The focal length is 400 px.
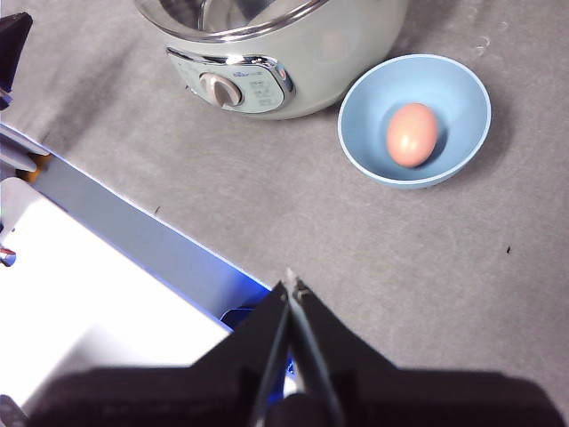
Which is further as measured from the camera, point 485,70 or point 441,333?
point 485,70

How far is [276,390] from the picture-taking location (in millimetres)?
103

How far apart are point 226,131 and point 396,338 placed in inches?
11.02

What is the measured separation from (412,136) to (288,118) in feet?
0.41

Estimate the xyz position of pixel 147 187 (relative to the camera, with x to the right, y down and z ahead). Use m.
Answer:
(-0.165, -0.029, 0.458)

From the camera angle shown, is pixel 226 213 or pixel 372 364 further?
pixel 226 213

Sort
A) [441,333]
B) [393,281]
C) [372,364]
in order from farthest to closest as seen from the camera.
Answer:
1. [393,281]
2. [441,333]
3. [372,364]

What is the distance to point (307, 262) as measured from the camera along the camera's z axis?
1.229ft

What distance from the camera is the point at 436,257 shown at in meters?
0.34

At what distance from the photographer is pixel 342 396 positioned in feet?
0.22

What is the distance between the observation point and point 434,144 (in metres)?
0.35

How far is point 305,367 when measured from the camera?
0.10 metres

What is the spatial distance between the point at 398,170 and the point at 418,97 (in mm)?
72

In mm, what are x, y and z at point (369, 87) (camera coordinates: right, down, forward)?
(70, -112, 362)

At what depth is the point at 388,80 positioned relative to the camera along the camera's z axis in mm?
364

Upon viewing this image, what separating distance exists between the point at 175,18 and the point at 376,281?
29.3 cm

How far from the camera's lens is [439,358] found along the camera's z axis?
31.8cm
